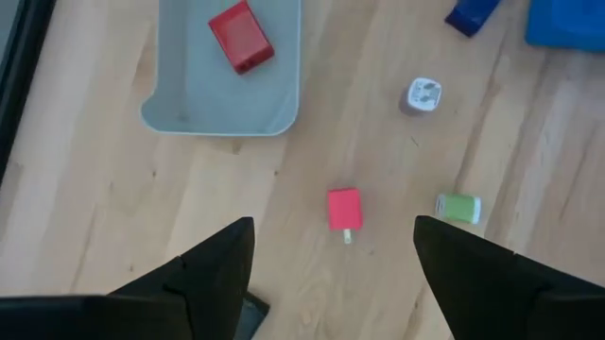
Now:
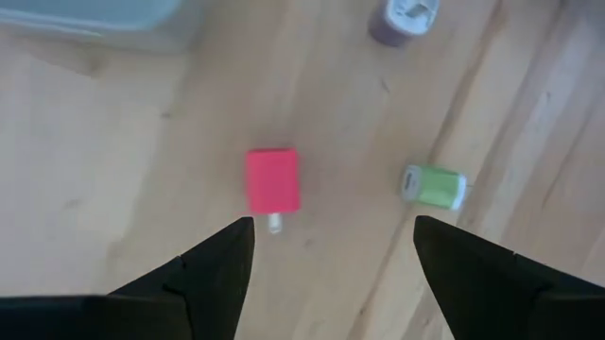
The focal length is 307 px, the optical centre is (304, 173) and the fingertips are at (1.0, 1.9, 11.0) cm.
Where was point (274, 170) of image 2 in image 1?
[345, 201]
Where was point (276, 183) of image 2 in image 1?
[347, 210]
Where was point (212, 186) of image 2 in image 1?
[305, 215]
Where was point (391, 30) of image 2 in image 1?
[412, 110]
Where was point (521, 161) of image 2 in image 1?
[532, 186]
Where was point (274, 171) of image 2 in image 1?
[345, 202]
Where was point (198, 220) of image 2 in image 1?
[297, 237]
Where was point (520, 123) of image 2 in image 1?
[525, 157]
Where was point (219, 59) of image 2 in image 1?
[308, 136]
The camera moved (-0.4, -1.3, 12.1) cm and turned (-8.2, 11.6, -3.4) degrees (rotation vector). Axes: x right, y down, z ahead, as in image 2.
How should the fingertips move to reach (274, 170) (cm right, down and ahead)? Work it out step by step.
Match in image 1: (345, 201)
Lens distortion: small, but there's too little parallax to triangulate reliably
Depth ~ 18.9 cm
Right of the camera = (x - centre x) * depth / focal length = (274 - 304) * 18.9 / 307 = -1.8 cm
Down from the camera = (y - centre y) * depth / focal length = (170 - 173) * 18.9 / 307 = -0.2 cm
From the fingertips = (right, down, depth) - fingertips = (-1.8, -0.2, 18.9) - (1.0, 1.9, 11.0) = (-2.8, -2.1, 7.9) cm
Between the fingers? no
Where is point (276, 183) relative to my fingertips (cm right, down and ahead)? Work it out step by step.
Match in image 1: (347, 210)
Lens distortion: small
Without the rotation = (347, 210) rotated by (8.2, -11.6, 3.4) degrees = (283, 166)
Parallax in y = 166 - 183 = -17 px
Pixels from centre = 166 - 173 = -7 px
Depth = (focal length * move down - pixels from centre * move ahead) / parallax = (307 * (-1.3) - (-7) * 12.1) / (-17) = (-399.1 - (-84.7)) / (-17) = -314.4 / (-17) = 18.5 cm
Right of the camera = (x - centre x) * depth / focal length = (276 - 304) * 18.5 / 307 = -1.7 cm
Down from the camera = (y - centre y) * depth / focal length = (183 - 173) * 18.5 / 307 = 0.6 cm
From the fingertips = (right, down, depth) - fingertips = (-1.7, 0.6, 18.5) - (1.0, 1.9, 11.0) = (-2.7, -1.3, 7.5) cm
Between the fingers? no
